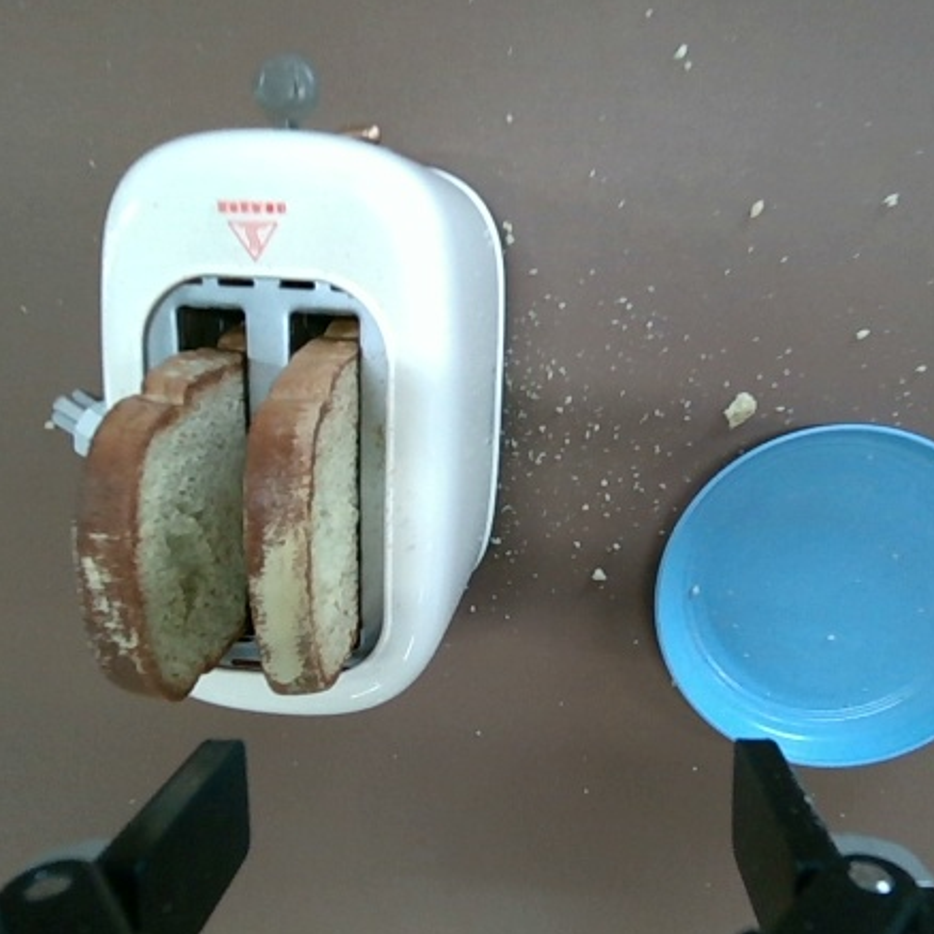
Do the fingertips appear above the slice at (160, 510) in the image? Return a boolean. False.
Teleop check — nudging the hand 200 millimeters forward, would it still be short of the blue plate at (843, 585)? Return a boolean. true
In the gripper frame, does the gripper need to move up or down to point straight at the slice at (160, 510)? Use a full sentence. In the gripper's own frame, pointing straight at the slice at (160, 510) requires the gripper to move up.
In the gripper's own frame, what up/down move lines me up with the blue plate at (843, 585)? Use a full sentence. The gripper's vertical error to the blue plate at (843, 585), expressed in its own frame, is 43 millimeters down.
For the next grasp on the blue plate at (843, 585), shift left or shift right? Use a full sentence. To reach the blue plate at (843, 585), the hand has to go right.
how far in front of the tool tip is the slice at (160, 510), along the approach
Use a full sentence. Projected onto the approach axis, the distance from the fingertips to the slice at (160, 510) comes to 88 millimeters.
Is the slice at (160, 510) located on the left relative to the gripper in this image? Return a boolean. true
